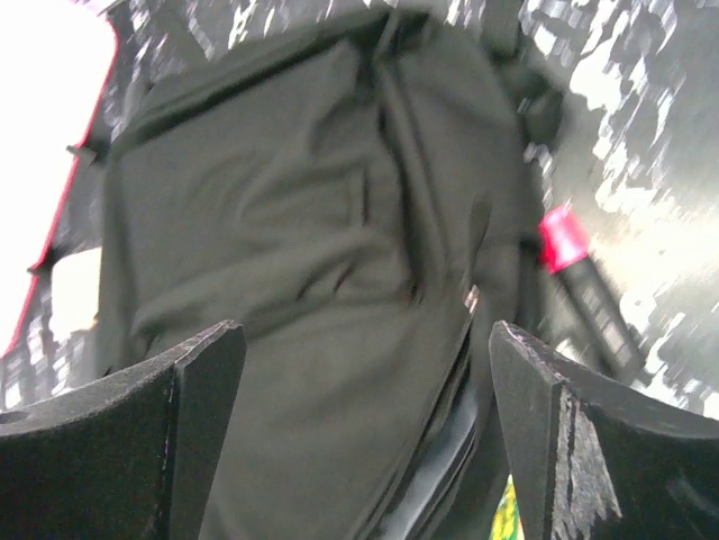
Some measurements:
Q: Give me the direct distance from pixel 649,441 to the red-capped marker at 565,239.
a: 26.0 centimetres
b: 6.9 centimetres
c: 3.6 centimetres
d: 13.4 centimetres
A: a: 26.0 centimetres
Q: Give me the direct distance from pixel 283,414 to pixel 261,483.
a: 19.2 centimetres
b: 9.7 centimetres
c: 4.9 centimetres
d: 38.0 centimetres
A: c: 4.9 centimetres
Q: Give me the direct distance from pixel 36,503 to pixel 576,52.
a: 36.1 centimetres
b: 70.3 centimetres
A: a: 36.1 centimetres
